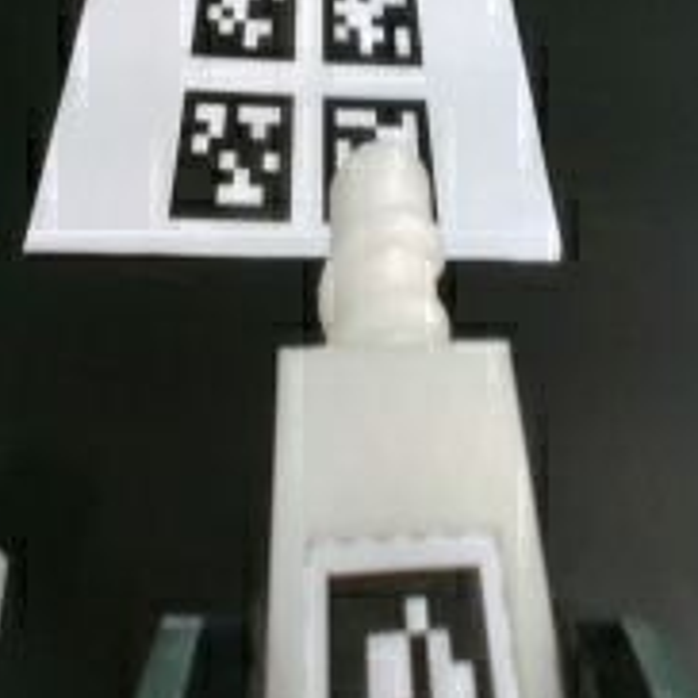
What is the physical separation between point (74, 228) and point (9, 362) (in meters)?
0.040

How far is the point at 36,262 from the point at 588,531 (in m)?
0.206

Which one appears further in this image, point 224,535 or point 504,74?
point 504,74

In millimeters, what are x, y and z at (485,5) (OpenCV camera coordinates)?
(70, -100, 311)

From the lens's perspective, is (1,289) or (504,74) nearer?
(1,289)

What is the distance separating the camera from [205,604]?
0.603 feet

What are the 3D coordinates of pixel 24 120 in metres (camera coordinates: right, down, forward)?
(-0.137, -0.055, 0.263)

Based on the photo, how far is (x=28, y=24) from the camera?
0.947 feet

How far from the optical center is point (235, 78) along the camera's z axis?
0.281 meters

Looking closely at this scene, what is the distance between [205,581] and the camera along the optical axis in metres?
0.187

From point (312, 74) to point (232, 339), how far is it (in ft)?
0.317

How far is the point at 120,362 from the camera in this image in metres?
0.217

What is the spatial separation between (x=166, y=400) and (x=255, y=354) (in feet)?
0.103

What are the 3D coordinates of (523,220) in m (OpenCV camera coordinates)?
(0.073, -0.030, 0.251)

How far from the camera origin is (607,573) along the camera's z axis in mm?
191

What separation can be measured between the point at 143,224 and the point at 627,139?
212 millimetres

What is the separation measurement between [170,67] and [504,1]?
168 mm

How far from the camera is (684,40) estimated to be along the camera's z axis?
30.6cm

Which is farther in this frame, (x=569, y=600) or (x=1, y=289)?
(x=1, y=289)

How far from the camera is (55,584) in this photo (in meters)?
0.185

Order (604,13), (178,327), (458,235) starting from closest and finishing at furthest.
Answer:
(178,327) < (458,235) < (604,13)

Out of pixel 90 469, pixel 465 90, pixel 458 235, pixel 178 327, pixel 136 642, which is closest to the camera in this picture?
pixel 136 642

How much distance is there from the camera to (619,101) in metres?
0.284
